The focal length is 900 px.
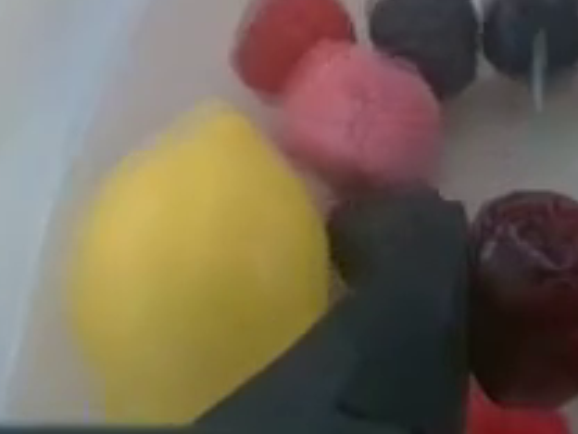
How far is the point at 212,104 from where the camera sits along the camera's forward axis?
215 mm

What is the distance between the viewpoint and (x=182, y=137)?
159mm

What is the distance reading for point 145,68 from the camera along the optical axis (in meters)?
0.23

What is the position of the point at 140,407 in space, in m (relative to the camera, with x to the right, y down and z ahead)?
(-0.022, 0.029, 0.147)

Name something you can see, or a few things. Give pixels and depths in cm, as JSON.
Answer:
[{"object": "yellow lemon", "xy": [198, 260], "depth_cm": 14.8}, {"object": "dark maroon berry", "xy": [540, 285], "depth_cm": 8.9}]

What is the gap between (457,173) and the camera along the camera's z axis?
187 mm

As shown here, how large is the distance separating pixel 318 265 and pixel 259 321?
0.01 m

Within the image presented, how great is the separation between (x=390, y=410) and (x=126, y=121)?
0.17 meters

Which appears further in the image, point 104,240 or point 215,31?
point 215,31

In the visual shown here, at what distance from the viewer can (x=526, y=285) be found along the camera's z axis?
0.295 ft

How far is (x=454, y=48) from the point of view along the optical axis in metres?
0.18

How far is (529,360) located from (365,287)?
2.1 cm

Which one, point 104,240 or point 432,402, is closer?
point 432,402

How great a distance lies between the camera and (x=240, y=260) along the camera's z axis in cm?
14.9

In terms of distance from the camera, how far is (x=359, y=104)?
0.17 m

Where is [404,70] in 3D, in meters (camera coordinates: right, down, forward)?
(0.023, -0.029, 0.175)

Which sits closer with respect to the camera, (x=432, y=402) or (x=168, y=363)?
(x=432, y=402)

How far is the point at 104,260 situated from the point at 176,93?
7.6cm
